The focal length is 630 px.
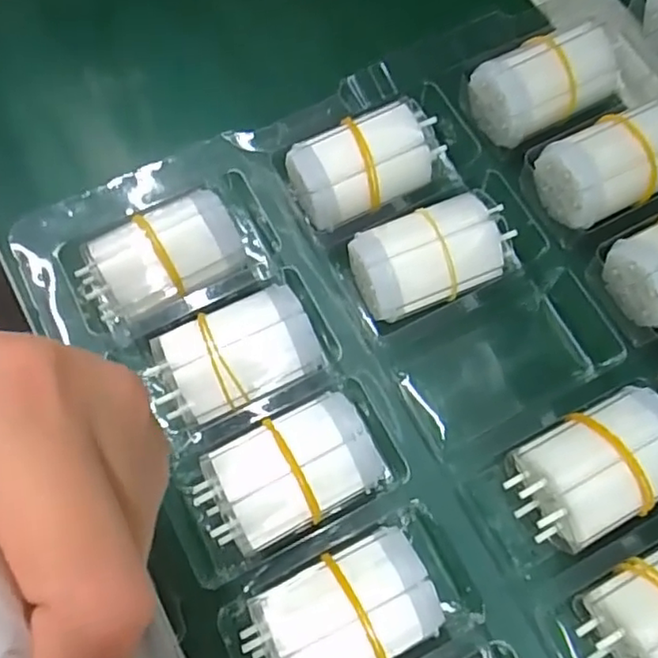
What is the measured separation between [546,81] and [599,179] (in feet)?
0.178

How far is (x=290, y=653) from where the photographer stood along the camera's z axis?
0.200 metres

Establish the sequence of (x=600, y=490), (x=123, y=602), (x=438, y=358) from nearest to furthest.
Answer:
(x=123, y=602), (x=600, y=490), (x=438, y=358)

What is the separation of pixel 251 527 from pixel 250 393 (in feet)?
0.161

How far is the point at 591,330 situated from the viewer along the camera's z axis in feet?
0.913

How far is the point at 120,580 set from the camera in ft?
0.311

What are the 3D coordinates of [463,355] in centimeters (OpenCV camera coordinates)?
(5.8, 1.1, 27.1)

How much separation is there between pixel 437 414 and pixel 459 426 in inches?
0.41

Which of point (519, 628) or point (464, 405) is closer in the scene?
point (519, 628)

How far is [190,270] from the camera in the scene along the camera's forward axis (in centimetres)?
25.7

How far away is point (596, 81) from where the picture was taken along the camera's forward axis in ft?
0.927

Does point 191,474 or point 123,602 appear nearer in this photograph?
point 123,602

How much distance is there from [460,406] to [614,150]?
124mm

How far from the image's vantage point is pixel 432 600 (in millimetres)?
210

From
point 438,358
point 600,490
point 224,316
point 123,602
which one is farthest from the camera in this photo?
point 438,358

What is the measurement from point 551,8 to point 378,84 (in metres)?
0.103

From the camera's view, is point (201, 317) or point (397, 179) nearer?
point (201, 317)

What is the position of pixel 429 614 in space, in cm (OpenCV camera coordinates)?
(3.4, 9.5, 21.0)

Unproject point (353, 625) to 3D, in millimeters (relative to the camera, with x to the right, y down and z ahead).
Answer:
(8, 96, 204)

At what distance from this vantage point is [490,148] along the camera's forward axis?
299mm

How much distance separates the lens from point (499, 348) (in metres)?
0.271

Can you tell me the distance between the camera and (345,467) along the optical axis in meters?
0.224

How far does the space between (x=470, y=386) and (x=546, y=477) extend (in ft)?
0.182
